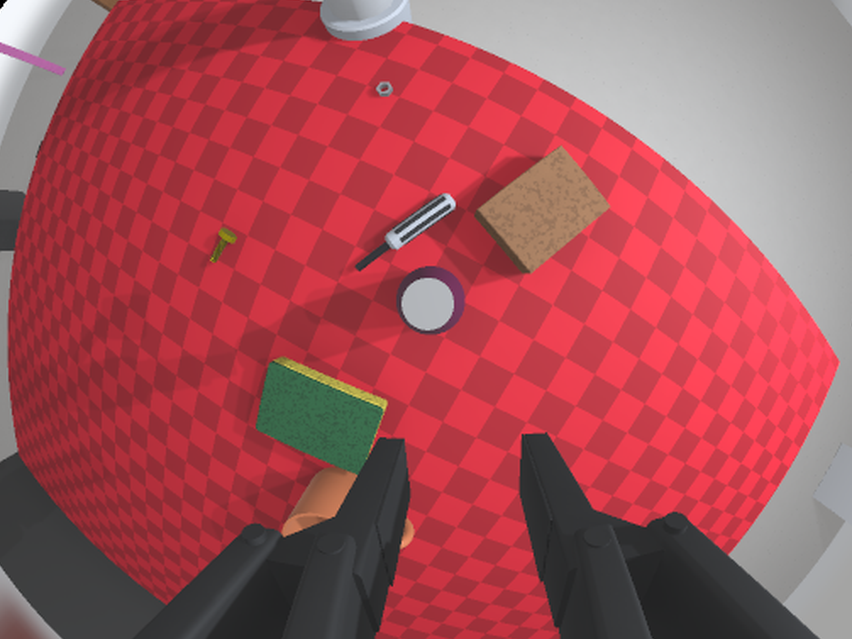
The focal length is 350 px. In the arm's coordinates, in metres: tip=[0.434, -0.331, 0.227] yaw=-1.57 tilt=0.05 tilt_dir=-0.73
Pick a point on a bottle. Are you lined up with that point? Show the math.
Bottle: pixel (431, 300)
Where the gripper would land: (453, 335)
Offset right in the image ~ -0.013 m
Offset up in the image ~ 0.037 m
Image right, in the arm's axes = (cos(yaw), sin(yaw)) = (cos(-1.57), sin(-1.57)) = (0.001, -1.000)
Image up, in the arm's axes = (-sin(yaw), cos(yaw)) = (1.000, 0.001)
Move = offset right * image right + offset up * image up = -0.013 * (0.001, -1.000) + 0.037 * (1.000, 0.001) = (0.037, 0.013) m
Target = tip + move = (0.434, -0.331) + (0.037, 0.013) = (0.471, -0.318) m
Length of the move = sqrt(0.037**2 + 0.013**2) = 0.039 m
Lined up (within 0.02 m)? 0.039 >= 0.02, so no
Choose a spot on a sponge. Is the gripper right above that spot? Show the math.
Sponge: pixel (319, 414)
Where the gripper would land: (453, 335)
Offset right in the image ~ -0.121 m
Offset up in the image ~ -0.060 m
Image right, in the arm's axes = (cos(yaw), sin(yaw)) = (cos(-1.57), sin(-1.57)) = (0.001, -1.000)
Image up, in the arm's axes = (-sin(yaw), cos(yaw)) = (1.000, 0.001)
Move = offset right * image right + offset up * image up = -0.121 * (0.001, -1.000) + (-0.060) * (1.000, 0.001) = (-0.060, 0.121) m
Target = tip + move = (0.434, -0.331) + (-0.060, 0.121) = (0.374, -0.210) m
Length of the move = sqrt((-0.060)**2 + 0.121**2) = 0.135 m
Lined up (within 0.02 m)? 0.135 >= 0.02, so no
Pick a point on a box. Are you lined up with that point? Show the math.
Box: pixel (541, 211)
Where the gripper would land: (453, 335)
Offset right in the image ~ 0.071 m
Offset up in the image ~ 0.101 m
Image right, in the arm's axes = (cos(yaw), sin(yaw)) = (cos(-1.57), sin(-1.57)) = (0.001, -1.000)
Image up, in the arm's axes = (-sin(yaw), cos(yaw)) = (1.000, 0.001)
Move = offset right * image right + offset up * image up = 0.071 * (0.001, -1.000) + 0.101 * (1.000, 0.001) = (0.101, -0.071) m
Target = tip + move = (0.434, -0.331) + (0.101, -0.071) = (0.535, -0.402) m
Length of the move = sqrt(0.101**2 + (-0.071)**2) = 0.123 m
Lined up (within 0.02 m)? 0.123 >= 0.02, so no
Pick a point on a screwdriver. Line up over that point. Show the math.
Screwdriver: pixel (412, 227)
Where the gripper would land: (453, 335)
Offset right in the image ~ -0.030 m
Offset up in the image ~ 0.092 m
Image right, in the arm's axes = (cos(yaw), sin(yaw)) = (cos(-1.57), sin(-1.57)) = (0.001, -1.000)
Image up, in the arm's axes = (-sin(yaw), cos(yaw)) = (1.000, 0.001)
Move = offset right * image right + offset up * image up = -0.030 * (0.001, -1.000) + 0.092 * (1.000, 0.001) = (0.092, 0.030) m
Target = tip + move = (0.434, -0.331) + (0.092, 0.030) = (0.526, -0.301) m
Length of the move = sqrt(0.092**2 + 0.030**2) = 0.097 m
Lined up before the move (within 0.02 m)? 0.097 >= 0.02, so no
